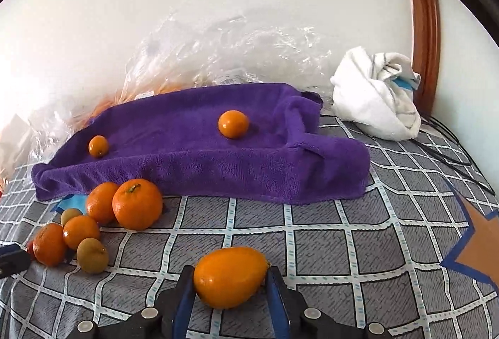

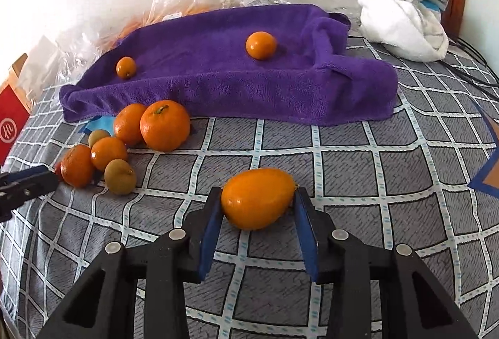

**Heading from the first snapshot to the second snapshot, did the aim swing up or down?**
down

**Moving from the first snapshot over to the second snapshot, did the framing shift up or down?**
down

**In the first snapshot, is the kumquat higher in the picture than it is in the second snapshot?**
no

